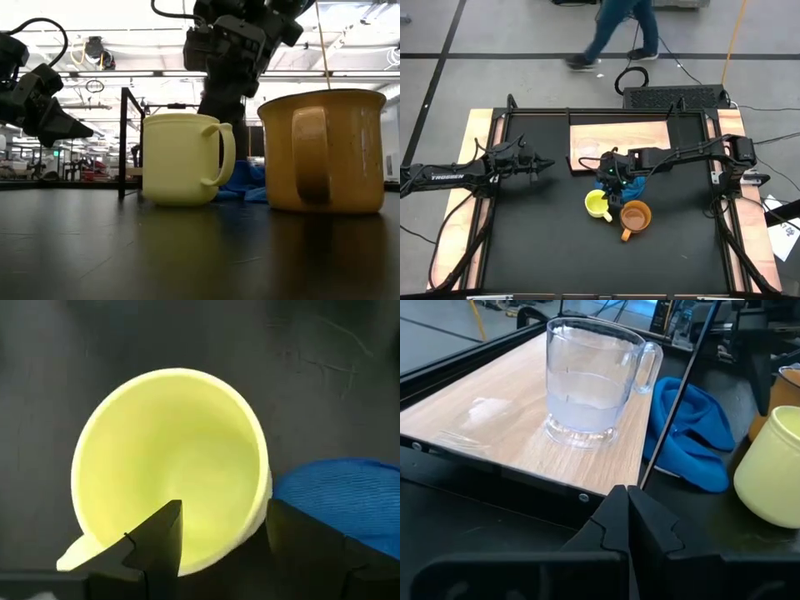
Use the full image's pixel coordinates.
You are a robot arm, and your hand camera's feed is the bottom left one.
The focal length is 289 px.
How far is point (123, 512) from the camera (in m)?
0.144
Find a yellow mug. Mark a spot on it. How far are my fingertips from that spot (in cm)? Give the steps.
Where the fingertips would meet: pixel (224, 510), depth ≈ 10.9 cm
Yellow mug: pixel (168, 469), depth ≈ 17.5 cm
Forward = object depth - fingertip depth = 17.5 - 10.9 = 6.6 cm
Right of the fingertips ≈ -2.7 cm
Down from the fingertips ≈ -1.3 cm
Straight-line distance = sqrt(forward^2 + right^2 + down^2) = sqrt(6.6^2 + (-2.7)^2 + (-1.3)^2) = 7.2 cm
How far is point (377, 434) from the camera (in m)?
0.179
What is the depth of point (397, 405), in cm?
17.9
